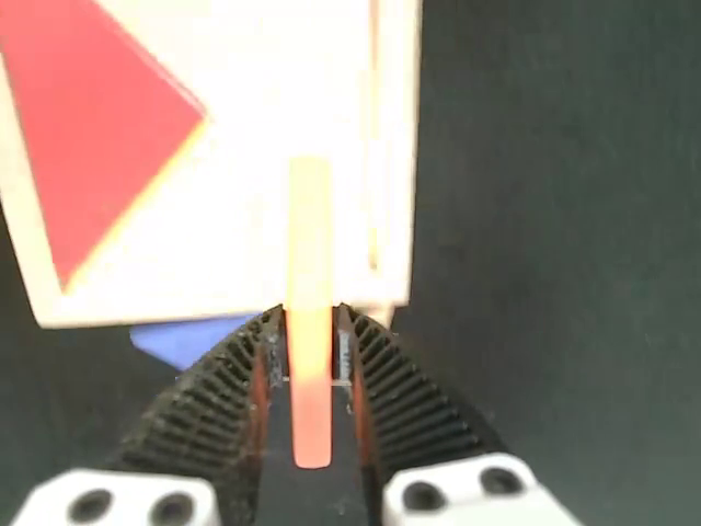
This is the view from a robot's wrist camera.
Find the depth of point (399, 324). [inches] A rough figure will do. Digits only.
7

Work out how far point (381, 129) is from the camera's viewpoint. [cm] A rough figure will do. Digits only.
16

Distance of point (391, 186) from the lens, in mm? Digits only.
168

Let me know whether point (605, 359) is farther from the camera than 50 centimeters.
no

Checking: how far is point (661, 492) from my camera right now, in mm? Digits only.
255

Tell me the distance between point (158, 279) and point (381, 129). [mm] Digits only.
88

